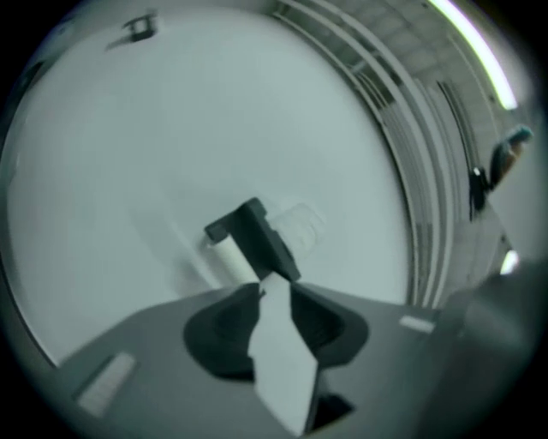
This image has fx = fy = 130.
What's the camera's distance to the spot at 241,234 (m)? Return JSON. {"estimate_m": 0.267}
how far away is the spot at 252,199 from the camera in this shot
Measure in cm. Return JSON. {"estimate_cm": 19.7}
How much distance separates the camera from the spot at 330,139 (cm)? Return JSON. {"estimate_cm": 46.9}
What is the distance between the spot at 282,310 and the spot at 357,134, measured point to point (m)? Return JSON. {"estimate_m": 0.959}
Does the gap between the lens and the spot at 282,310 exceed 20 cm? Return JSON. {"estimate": true}
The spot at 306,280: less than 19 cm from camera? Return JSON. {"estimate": false}
